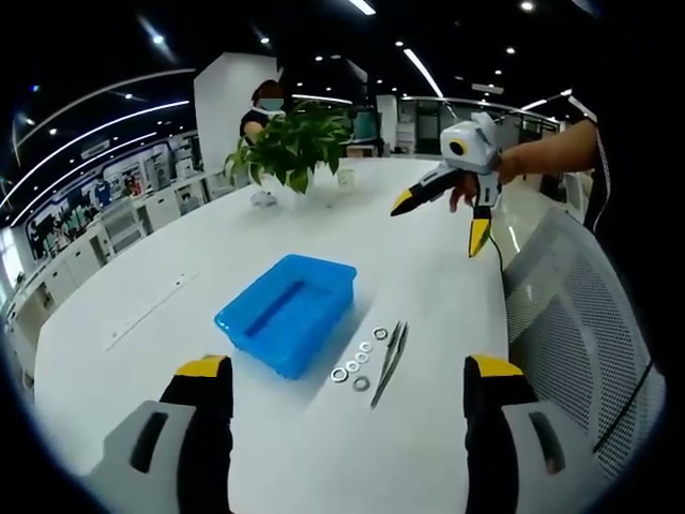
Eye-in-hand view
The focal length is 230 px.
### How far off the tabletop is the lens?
Around 23.1 cm

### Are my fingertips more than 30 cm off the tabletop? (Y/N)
N

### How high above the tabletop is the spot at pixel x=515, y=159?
Around 20.5 cm

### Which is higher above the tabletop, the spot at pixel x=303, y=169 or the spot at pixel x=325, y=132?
The spot at pixel x=325, y=132

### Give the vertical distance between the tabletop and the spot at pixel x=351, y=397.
Around 0.0 cm

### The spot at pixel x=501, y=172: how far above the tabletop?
Around 18.0 cm

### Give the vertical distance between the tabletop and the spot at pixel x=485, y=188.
Around 15.7 cm

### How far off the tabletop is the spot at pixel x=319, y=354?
Around 0.0 cm

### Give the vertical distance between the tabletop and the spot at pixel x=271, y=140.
Around 23.0 cm

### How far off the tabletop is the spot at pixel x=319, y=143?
Around 20.0 cm

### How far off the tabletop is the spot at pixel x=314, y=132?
Around 23.4 cm

